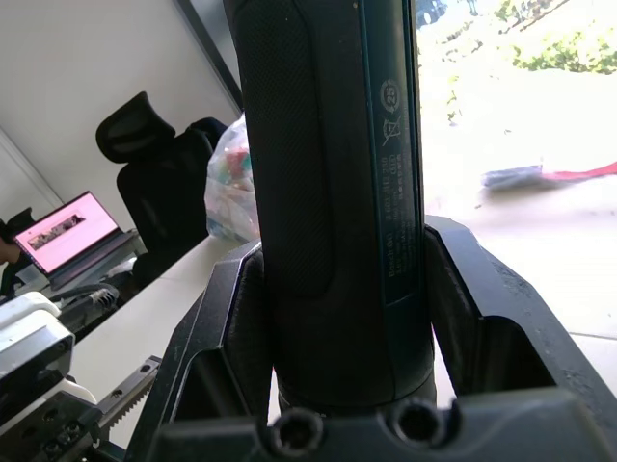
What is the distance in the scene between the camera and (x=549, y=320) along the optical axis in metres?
0.06

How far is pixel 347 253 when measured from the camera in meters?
0.07

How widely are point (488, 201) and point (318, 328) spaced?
0.32 m

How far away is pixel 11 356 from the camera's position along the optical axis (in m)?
0.12

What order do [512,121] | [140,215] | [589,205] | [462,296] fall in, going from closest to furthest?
[462,296] → [589,205] → [512,121] → [140,215]

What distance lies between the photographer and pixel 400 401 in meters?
0.08

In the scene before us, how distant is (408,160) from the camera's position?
70 mm

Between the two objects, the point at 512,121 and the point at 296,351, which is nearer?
the point at 296,351

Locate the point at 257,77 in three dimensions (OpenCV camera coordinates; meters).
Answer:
(-0.009, -0.027, 0.068)

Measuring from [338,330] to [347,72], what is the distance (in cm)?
4.7

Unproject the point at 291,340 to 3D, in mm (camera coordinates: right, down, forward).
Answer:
(-4, 23, 79)

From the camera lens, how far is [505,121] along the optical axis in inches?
15.34

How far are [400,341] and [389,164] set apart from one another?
3.6 cm

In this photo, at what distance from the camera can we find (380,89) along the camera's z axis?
0.07 meters

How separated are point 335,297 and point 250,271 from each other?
0.74 inches

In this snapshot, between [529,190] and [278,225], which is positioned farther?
[529,190]

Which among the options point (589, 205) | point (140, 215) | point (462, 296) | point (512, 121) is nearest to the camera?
point (462, 296)

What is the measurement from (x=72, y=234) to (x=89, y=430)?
1.34 metres

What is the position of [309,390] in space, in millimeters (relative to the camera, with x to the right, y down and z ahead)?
(0, 34, 80)

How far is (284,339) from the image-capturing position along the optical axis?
3.15 inches

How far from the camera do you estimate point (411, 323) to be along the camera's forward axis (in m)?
0.08

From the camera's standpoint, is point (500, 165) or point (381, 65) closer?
point (381, 65)
